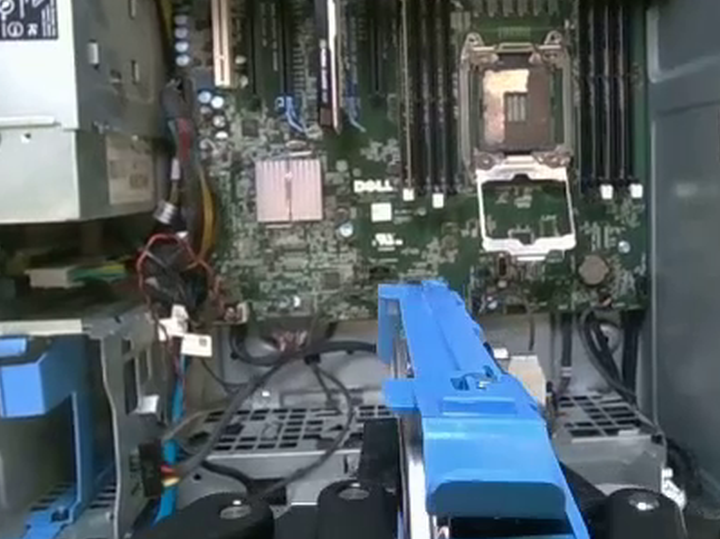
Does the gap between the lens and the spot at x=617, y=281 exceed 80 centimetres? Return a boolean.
false
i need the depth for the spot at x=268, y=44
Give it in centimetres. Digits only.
48.4
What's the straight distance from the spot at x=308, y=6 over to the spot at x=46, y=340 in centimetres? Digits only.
27.1
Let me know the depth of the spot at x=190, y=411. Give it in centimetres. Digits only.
48.5
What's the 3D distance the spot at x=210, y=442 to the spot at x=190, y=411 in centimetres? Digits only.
4.5
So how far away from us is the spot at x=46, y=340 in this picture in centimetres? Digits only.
37.9
